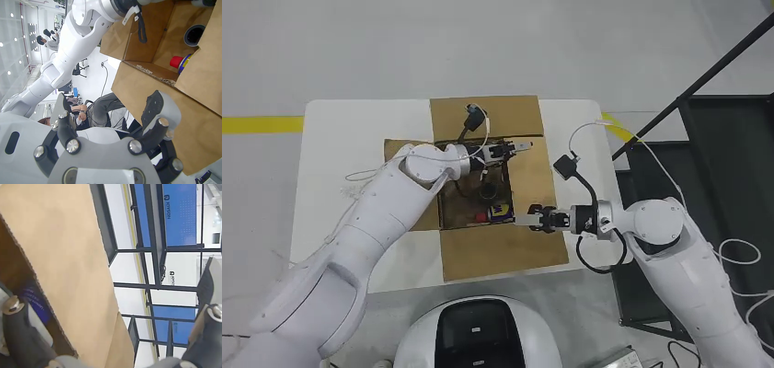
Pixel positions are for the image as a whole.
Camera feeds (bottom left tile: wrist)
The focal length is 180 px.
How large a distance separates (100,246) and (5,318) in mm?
147

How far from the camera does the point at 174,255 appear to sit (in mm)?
3138

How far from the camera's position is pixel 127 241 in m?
3.023

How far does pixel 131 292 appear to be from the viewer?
3.047 meters

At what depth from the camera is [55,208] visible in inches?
5.04

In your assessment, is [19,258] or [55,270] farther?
[19,258]

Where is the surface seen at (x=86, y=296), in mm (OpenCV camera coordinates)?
(-24, 19, 181)

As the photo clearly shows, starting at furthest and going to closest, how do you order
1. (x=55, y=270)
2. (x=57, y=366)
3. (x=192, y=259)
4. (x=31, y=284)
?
1. (x=192, y=259)
2. (x=31, y=284)
3. (x=55, y=270)
4. (x=57, y=366)

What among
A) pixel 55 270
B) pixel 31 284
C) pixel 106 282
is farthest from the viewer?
pixel 31 284

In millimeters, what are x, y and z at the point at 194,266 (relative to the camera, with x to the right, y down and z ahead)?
(1426, -158, 3074)

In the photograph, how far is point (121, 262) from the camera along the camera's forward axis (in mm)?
2698

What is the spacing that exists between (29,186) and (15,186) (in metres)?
0.011

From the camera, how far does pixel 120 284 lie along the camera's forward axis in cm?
98.5

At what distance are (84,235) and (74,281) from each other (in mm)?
45

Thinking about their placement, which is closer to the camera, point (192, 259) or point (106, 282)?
point (106, 282)

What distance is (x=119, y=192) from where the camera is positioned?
260.7 cm

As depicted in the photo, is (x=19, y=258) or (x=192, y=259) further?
(x=192, y=259)

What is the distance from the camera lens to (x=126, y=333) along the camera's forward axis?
0.330 metres

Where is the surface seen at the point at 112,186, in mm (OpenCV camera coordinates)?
(15, -1231, 2409)

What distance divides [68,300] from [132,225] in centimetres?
321.4

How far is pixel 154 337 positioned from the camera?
152.12 inches

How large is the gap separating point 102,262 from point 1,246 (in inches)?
6.12

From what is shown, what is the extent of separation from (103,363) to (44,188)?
0.205 meters
